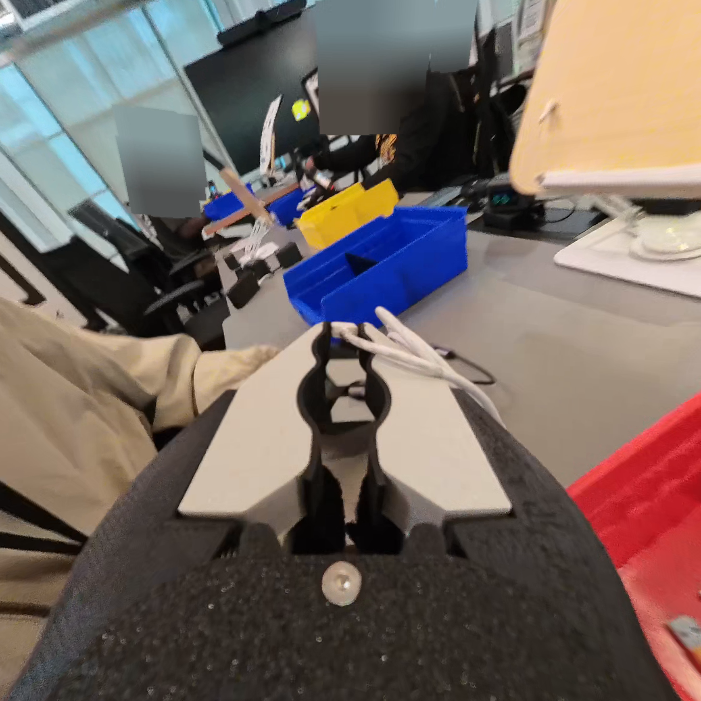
- farther of the surface at 36,113 and the red bin located at 672,529: The surface at 36,113.
- the surface at 38,174 z-depth: 4.0m.
- measured distance the red bin located at 672,529 to the surface at 36,113: 6.0m.
- depth at the surface at 50,210: 4.1m.
- the surface at 169,3 distance from lens: 3.8m.
- Distance (the surface at 50,210, the surface at 169,3): 2.8m.
- depth of the surface at 270,91: 3.3m.
- depth to the surface at 52,455: 0.3m.
